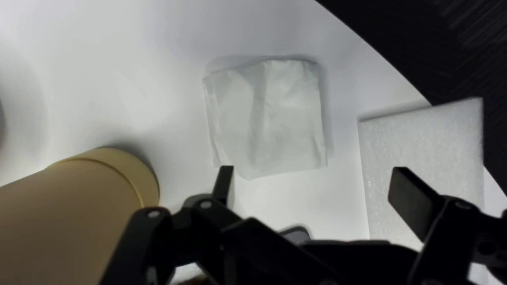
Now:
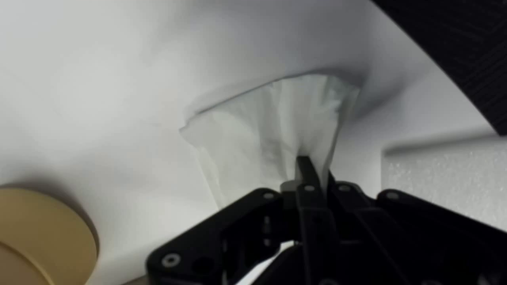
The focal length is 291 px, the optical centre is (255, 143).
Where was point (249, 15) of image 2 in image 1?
[268, 31]
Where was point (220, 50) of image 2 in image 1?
[250, 52]
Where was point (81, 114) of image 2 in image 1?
[159, 94]
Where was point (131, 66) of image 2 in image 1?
[194, 63]
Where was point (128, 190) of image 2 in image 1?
[184, 149]
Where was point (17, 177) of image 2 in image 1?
[110, 140]
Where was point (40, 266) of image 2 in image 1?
[136, 185]
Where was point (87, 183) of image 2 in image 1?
[157, 144]
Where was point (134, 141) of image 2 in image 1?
[192, 113]
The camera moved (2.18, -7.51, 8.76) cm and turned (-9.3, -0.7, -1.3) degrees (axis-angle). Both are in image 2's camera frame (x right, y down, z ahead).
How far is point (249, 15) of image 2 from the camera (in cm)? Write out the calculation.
Same point in image 1: (268, 31)
Lens distortion: small
Corrected for the turn = (268, 31) rotated by (9.3, 0.7, 1.3) degrees = (276, -27)
Shift in y = -27 − 15 = -42 px
Pixels from centre = -27 − 143 = -170 px
Depth = (focal length × move down − pixels from centre × move ahead) ÷ shift = (291 × (-7.51) − (-170) × 8.76) ÷ (-42) = (-2185.41 − (-1489.2)) ÷ (-42) = -696.21 ÷ (-42) = 16.6 cm
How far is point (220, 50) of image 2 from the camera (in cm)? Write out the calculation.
Same point in image 1: (250, 52)
Lens distortion: small
Corrected for the turn = (250, 52) rotated by (9.3, 0.7, 1.3) degrees = (256, -3)
Shift in y = -3 − 50 = -53 px
Pixels from centre = -3 − 143 = -146 px
Depth = (focal length × move down − pixels from centre × move ahead) ÷ shift = (291 × (-7.51) − (-146) × 8.76) ÷ (-53) = (-2185.41 − (-1278.96)) ÷ (-53) = -906.45 ÷ (-53) = 17.1 cm
